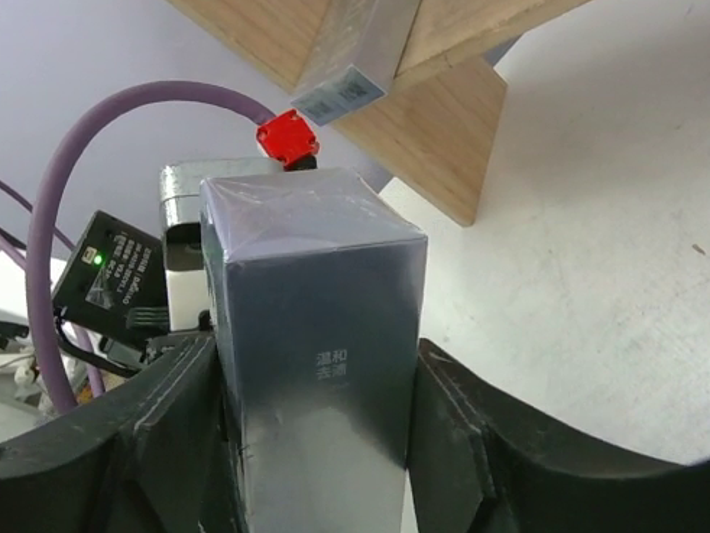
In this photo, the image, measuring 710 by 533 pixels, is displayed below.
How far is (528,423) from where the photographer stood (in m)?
0.09

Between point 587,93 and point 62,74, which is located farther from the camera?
point 62,74

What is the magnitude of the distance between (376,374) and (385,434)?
0.02 meters

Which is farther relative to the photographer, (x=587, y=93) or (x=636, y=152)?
(x=587, y=93)

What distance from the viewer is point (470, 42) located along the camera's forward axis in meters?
0.39

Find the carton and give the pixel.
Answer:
[314,357]

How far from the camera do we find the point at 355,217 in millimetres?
117

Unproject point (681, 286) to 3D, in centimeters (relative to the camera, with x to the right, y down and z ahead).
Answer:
(23.9, 1.5, 43.4)

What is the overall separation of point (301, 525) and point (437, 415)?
5.1cm

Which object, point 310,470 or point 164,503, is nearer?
point 164,503

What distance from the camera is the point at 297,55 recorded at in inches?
19.63

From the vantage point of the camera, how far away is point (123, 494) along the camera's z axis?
0.08 meters

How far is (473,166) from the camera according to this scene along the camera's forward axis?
0.65 meters

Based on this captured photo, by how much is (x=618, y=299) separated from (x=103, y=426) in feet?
1.50

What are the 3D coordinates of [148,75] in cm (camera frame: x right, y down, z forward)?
(-24.9, -23.0, 66.5)

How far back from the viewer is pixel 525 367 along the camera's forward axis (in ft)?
1.64

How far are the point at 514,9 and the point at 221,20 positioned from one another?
229 millimetres

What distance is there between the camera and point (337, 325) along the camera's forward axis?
11.2cm
